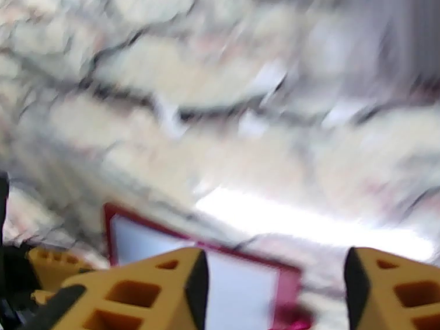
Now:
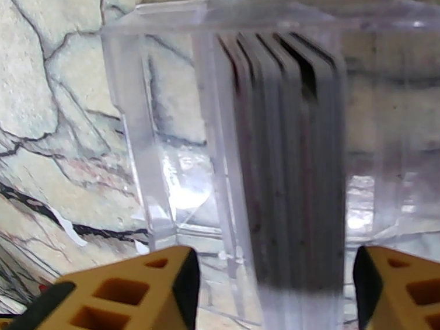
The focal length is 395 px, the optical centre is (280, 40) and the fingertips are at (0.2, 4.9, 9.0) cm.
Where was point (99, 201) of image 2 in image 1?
[217, 73]
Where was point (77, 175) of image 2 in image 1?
[201, 50]
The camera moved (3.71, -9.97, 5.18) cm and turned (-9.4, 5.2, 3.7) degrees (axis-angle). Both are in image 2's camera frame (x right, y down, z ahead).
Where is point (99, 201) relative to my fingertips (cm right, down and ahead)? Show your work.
In image 1: (217, 73)
Lens distortion: too large to triangulate
Depth by eye ≈ 17.6 cm
Right of the camera ≈ -9.5 cm
Down from the camera ≈ 8.4 cm
Offset = (right, down, depth) - fingertips = (-9.5, 8.4, 17.6) - (0.2, 4.9, 9.0) = (-9.7, 3.5, 8.6) cm
Would closing now pinch that exact spot? no
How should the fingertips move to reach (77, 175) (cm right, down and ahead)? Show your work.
In image 1: (201, 50)
Lens distortion: too large to triangulate
Depth by eye ≈ 17.6 cm
Right of the camera ≈ -10.7 cm
Down from the camera ≈ 7.1 cm
Offset = (right, down, depth) - fingertips = (-10.7, 7.1, 17.6) - (0.2, 4.9, 9.0) = (-10.9, 2.2, 8.6) cm
Would closing now pinch that exact spot? no
